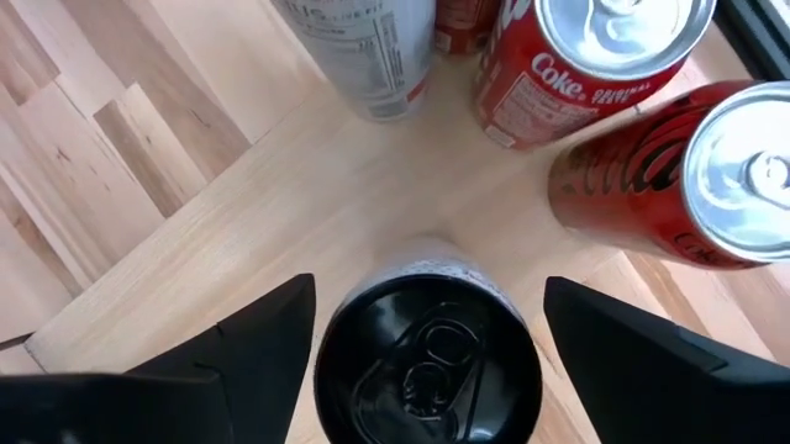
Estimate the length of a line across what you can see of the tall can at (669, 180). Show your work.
Real size ≈ 5.4 cm
Endpoints: (669, 104), (669, 258)
Size in the image = 258 − 104 = 154 px
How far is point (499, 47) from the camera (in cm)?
15.2
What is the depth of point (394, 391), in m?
0.10
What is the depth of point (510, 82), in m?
0.15
